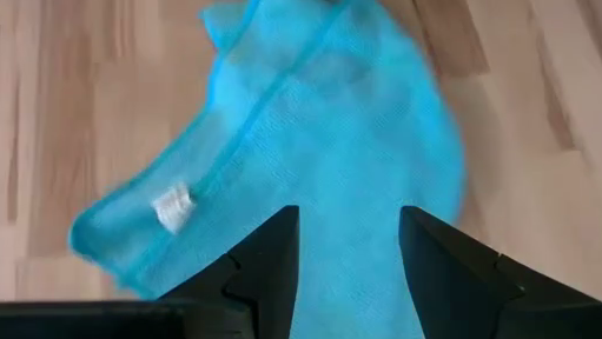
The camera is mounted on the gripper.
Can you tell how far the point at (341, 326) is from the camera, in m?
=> Looks like 0.208 m.
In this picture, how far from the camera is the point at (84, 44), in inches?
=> Maybe 9.7 in.
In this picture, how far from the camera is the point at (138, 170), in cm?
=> It's about 22.9 cm away.
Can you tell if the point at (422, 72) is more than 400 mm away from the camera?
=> no
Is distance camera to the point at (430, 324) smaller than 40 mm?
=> no
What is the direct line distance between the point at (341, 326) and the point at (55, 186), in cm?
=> The distance is about 18.0 cm.
